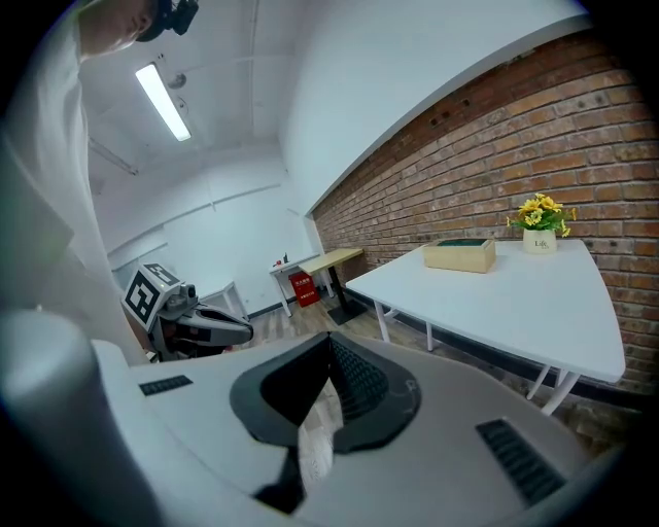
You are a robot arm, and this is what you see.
How far is the spot at pixel (324, 286) from where the picture was taken? Give it in m. Tell me briefly. Answer: Close to 2.96 m.
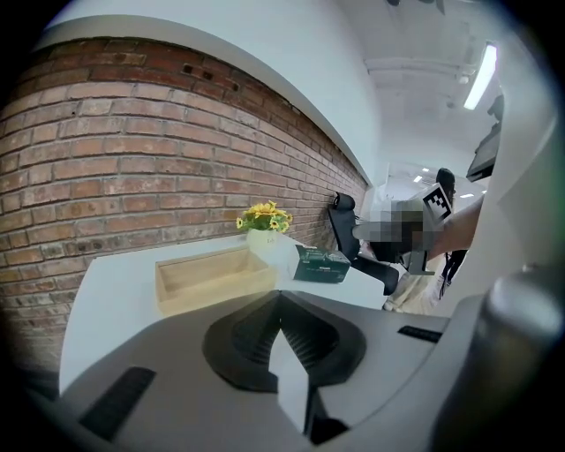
How far is the spot at pixel (337, 205) from where the picture was taken? Give it in m. Tell me briefly. Answer: Close to 1.16 m.
